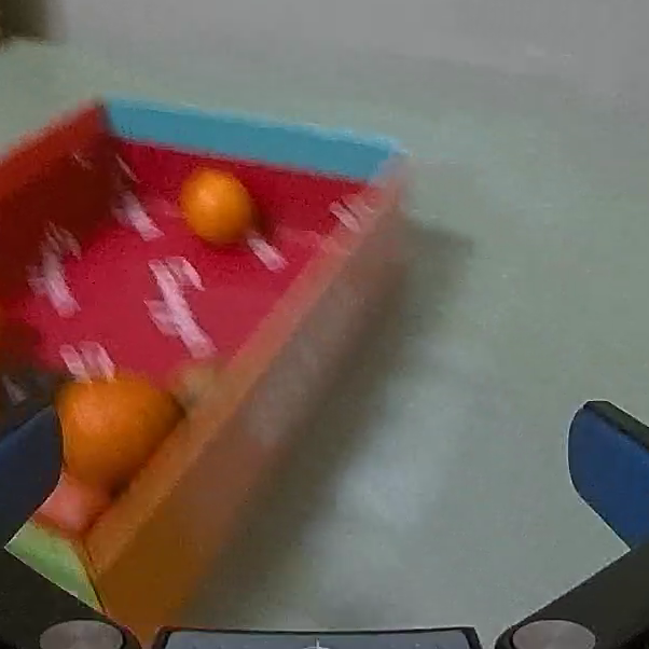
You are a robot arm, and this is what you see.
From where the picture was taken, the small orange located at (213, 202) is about 36 centimeters away.
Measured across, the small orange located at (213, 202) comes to 4 centimeters.
